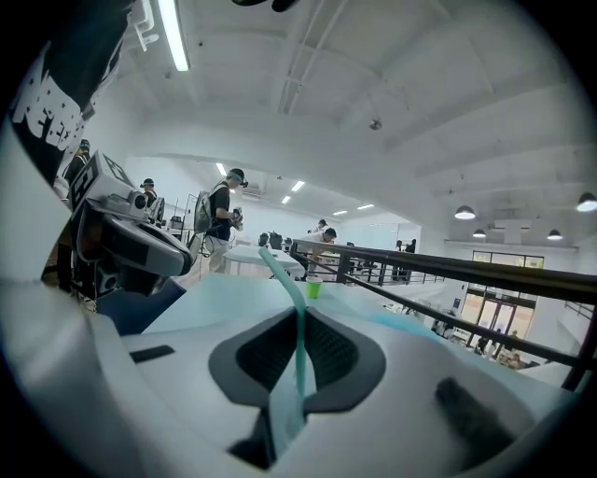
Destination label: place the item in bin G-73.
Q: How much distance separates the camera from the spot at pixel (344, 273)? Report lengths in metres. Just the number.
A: 1.11
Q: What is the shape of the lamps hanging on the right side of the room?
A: The hanging lamps are dome-shaped.
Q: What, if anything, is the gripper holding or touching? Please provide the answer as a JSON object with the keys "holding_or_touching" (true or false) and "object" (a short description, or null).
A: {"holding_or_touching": true, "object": "long, thin, pale teal strip"}
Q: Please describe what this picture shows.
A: A wide-angle view from a gripper shows its dark jaws in the foreground above a pale work surface, with several people, tables and a dark railing in a bright white indoor space.
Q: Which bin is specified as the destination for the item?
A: Bin G-73.
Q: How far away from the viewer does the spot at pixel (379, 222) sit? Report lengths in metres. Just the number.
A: 5.28
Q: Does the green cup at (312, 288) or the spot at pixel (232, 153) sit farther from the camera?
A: spot at pixel (232, 153)
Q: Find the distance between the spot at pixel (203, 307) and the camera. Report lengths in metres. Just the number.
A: 0.40
